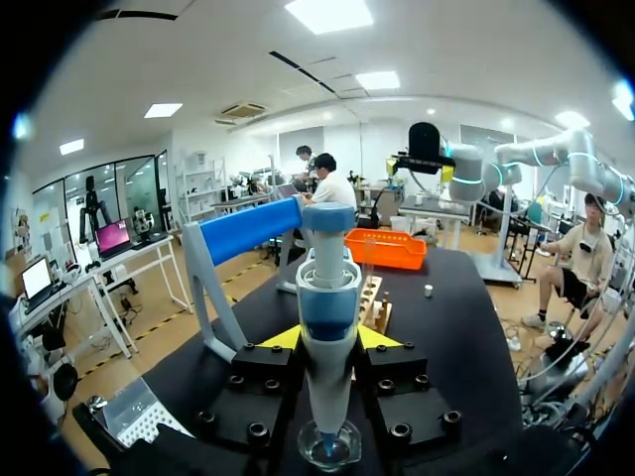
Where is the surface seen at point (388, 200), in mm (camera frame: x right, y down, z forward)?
(1201, -936, 3976)

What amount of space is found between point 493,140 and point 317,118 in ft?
13.370

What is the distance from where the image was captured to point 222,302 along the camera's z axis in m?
0.276

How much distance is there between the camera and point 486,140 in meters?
3.658

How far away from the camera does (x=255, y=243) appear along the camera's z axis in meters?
0.360

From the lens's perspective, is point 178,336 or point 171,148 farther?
point 171,148

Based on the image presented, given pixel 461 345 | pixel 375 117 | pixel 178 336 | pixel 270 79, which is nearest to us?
pixel 461 345

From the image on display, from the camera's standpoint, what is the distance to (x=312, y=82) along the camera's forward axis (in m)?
2.563

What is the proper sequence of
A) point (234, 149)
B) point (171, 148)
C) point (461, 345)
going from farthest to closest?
point (234, 149), point (171, 148), point (461, 345)

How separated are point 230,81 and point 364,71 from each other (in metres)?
1.919

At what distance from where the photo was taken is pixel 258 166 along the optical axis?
5.788m

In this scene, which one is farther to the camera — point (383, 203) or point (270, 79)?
point (383, 203)

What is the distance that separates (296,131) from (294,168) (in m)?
1.186

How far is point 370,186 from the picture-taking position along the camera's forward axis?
4.450 meters

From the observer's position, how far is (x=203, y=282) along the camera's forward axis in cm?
26.4

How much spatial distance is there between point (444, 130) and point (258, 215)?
5.557 meters

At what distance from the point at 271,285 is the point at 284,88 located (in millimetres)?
3504

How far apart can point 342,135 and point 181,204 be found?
4.448m

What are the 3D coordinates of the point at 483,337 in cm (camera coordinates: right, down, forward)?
(35.0, 20.1, 34.5)

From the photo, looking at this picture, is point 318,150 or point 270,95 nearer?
point 270,95

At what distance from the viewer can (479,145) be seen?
3.797m

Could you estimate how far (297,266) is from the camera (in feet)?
2.456

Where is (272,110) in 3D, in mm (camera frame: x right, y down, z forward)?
(-1194, -2977, 3738)
